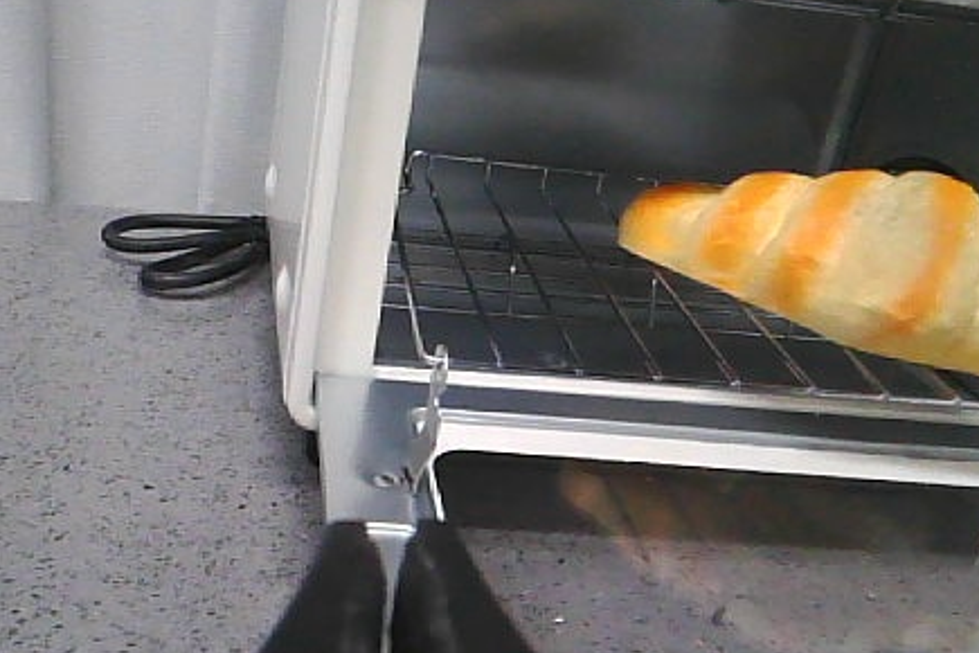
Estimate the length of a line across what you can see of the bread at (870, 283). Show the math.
Physical size ≈ 5.6 cm
Edges: (857, 347), (893, 177)
Size in pixels = sqrt((893 - 857)^2 + (347 - 177)^2) = 174 px
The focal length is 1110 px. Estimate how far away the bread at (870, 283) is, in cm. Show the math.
Distance from the camera = focal length * physical size / size in pixels = 1110 * 5.6 / 174 = 35.7 cm
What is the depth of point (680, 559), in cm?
35.4
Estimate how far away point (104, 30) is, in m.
0.576
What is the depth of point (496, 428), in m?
0.343
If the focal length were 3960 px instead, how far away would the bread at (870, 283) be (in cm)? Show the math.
Distance from the camera = focal length * physical size / size in pixels = 3960 * 5.6 / 174 = 127.4 cm
